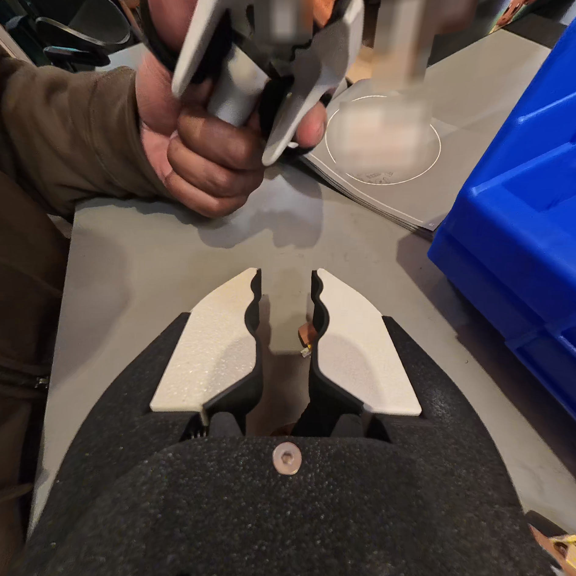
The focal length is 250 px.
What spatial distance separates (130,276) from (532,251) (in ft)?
0.890

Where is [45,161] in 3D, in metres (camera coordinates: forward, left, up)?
(0.241, 0.240, 0.124)

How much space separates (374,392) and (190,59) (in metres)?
0.129

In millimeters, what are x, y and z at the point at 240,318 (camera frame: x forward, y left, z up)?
(91, 18, -12)

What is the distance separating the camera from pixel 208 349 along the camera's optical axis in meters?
0.078

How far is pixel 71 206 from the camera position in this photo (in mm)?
286

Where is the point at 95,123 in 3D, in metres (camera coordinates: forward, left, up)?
(0.206, 0.162, 0.138)

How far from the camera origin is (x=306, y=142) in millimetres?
115

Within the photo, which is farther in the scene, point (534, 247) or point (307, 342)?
point (307, 342)

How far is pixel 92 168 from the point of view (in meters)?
0.241

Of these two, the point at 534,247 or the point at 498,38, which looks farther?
the point at 498,38

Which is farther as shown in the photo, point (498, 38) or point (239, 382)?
point (498, 38)

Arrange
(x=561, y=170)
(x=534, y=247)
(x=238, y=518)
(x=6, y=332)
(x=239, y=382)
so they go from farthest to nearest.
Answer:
(x=6, y=332) → (x=561, y=170) → (x=534, y=247) → (x=239, y=382) → (x=238, y=518)

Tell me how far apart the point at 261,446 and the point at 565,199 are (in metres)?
0.221

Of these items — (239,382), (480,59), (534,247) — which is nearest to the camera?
(239,382)

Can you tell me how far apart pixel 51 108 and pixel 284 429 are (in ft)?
1.098

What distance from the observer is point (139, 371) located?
0.232 feet

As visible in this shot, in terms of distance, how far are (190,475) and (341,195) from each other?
22.8cm

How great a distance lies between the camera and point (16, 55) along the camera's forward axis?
2.039 m

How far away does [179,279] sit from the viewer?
21.3cm

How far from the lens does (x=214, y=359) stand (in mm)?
75

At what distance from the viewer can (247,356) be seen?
76 mm

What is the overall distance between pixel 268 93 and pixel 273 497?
0.585 feet
